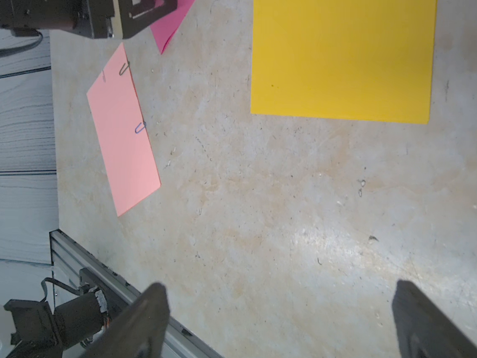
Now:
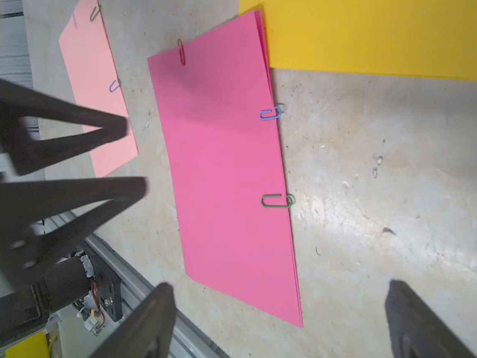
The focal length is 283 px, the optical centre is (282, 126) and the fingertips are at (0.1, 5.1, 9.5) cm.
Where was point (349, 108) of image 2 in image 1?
[338, 144]
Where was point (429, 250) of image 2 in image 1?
[403, 250]
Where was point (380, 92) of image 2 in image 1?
[360, 132]
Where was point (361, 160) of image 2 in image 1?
[349, 183]
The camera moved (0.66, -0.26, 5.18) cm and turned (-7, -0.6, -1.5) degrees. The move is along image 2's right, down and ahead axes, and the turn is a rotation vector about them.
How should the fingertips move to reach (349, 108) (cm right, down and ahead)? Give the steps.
Same point in image 1: (338, 144)
Lens distortion: small
Without the rotation = (338, 144) rotated by (7, 0.6, 1.5) degrees = (341, 111)
Shift in x = 341 - 349 = -8 px, too small to triangulate
Depth ≈ 15.7 cm
Right of the camera = (x - centre x) × depth / focal length = (349 - 282) × 15.7 / 283 = 3.7 cm
Down from the camera = (y - centre y) × depth / focal length = (108 - 126) × 15.7 / 283 = -1.0 cm
Offset = (right, down, depth) - fingertips = (3.7, -1.0, 15.7) - (0.1, 5.1, 9.5) = (3.6, -6.1, 6.2) cm
If I closed now, would that point be between the fingertips? no
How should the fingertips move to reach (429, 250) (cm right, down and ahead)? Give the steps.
Same point in image 1: (403, 250)
Lens distortion: small
Without the rotation = (403, 250) rotated by (7, 0.6, 1.5) degrees = (398, 214)
Shift in y = 214 - 250 = -36 px
Pixels from centre = 214 - 126 = 88 px
Depth = (focal length × move down - pixels from centre × move ahead) / shift = (283 × (-0.26) - 88 × 5.18) / (-36) = (-73.58 - 455.84) / (-36) = -529.42 / (-36) = 14.7 cm
Right of the camera ≈ 7.6 cm
Down from the camera ≈ 6.0 cm
Offset = (right, down, depth) - fingertips = (7.6, 6.0, 14.7) - (0.1, 5.1, 9.5) = (7.5, 0.9, 5.2) cm
If I closed now, would that point be between the fingertips? no
